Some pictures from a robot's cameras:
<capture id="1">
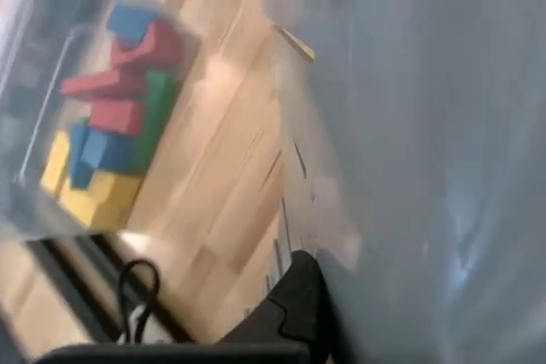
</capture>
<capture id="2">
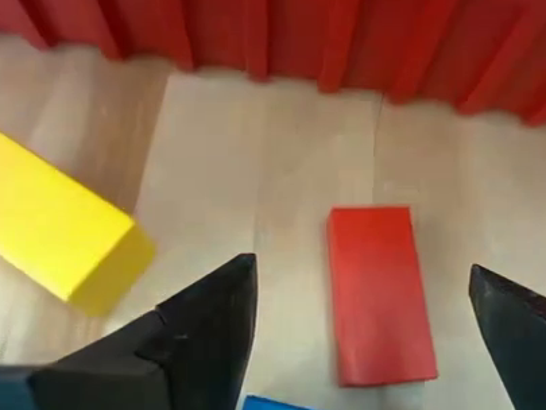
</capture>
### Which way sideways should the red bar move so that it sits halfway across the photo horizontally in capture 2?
left

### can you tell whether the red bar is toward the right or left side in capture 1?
left

